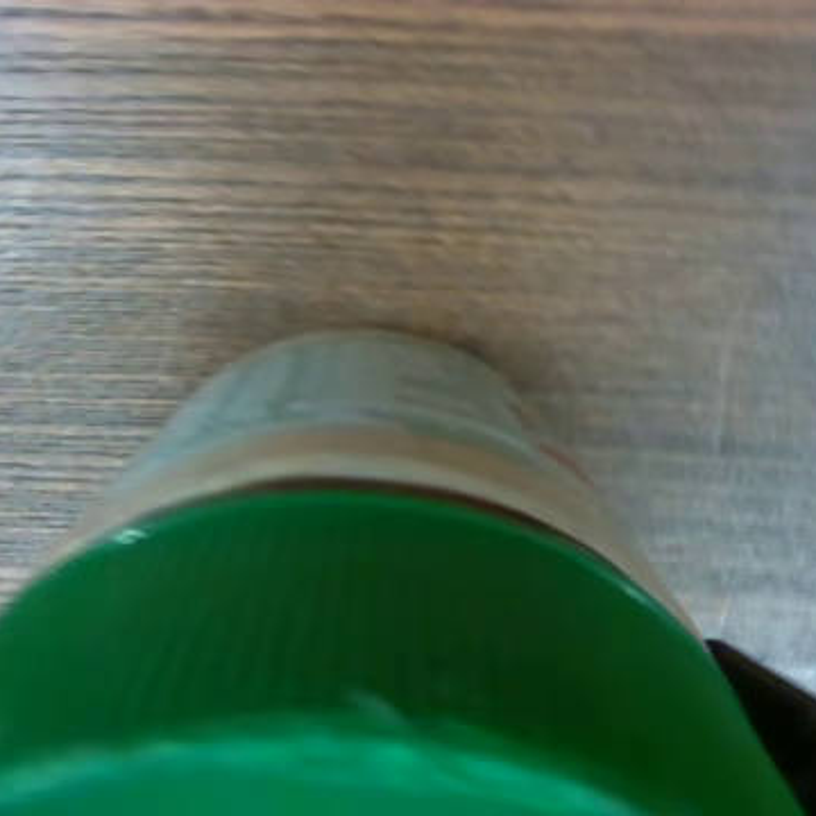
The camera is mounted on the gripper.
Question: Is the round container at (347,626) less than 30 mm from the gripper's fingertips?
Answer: nope

